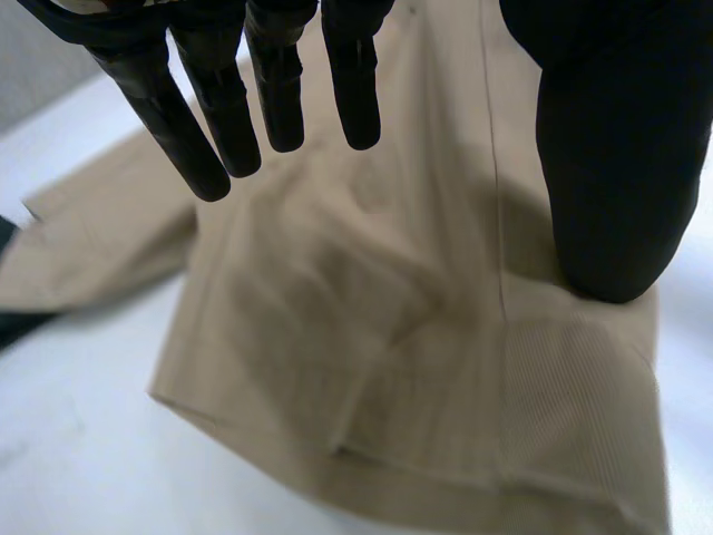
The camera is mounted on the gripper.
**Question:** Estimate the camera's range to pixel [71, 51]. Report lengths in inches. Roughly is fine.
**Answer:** roughly 25 inches

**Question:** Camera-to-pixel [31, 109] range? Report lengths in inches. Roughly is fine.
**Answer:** roughly 25 inches

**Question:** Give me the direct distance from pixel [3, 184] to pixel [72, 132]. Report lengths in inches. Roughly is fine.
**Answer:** roughly 4 inches

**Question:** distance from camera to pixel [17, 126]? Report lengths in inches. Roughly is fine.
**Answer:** roughly 24 inches

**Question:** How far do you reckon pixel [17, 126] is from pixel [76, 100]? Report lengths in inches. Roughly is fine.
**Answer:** roughly 4 inches

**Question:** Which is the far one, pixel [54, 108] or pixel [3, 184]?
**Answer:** pixel [54, 108]

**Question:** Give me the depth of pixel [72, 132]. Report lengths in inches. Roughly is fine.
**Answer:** roughly 22 inches

